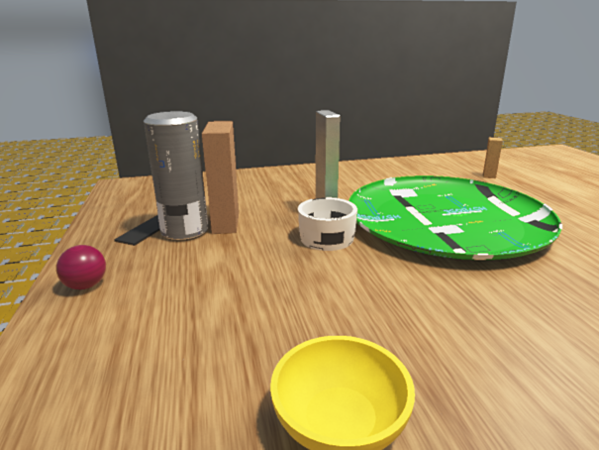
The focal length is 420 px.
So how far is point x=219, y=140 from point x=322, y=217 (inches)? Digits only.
5.7
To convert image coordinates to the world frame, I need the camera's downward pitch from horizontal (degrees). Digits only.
25
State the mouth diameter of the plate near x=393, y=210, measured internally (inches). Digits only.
9.2
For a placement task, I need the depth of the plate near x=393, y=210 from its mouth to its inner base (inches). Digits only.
0.6
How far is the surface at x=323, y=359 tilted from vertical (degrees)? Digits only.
31
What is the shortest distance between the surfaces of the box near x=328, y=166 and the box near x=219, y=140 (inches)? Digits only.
3.9
